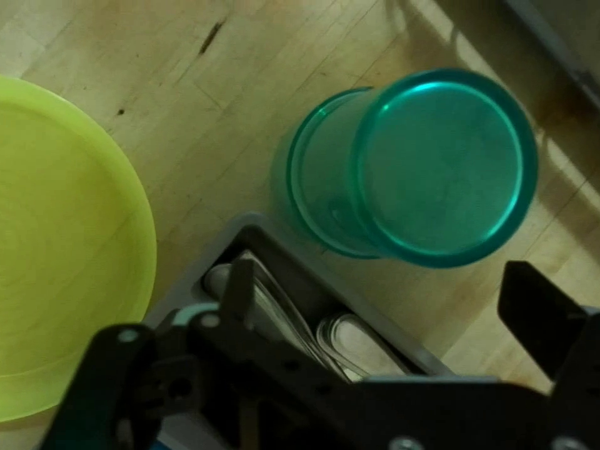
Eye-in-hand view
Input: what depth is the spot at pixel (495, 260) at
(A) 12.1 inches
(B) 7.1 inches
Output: A
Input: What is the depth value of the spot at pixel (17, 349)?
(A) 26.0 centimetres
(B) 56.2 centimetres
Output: A
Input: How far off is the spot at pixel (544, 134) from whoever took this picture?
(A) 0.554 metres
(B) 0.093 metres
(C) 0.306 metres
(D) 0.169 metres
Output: C
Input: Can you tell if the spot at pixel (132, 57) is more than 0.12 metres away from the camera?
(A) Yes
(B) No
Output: A
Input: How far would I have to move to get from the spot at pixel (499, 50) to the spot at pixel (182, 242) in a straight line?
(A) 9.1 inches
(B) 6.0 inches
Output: A
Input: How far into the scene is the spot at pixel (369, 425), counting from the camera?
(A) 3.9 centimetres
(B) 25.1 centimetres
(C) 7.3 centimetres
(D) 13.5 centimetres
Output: C
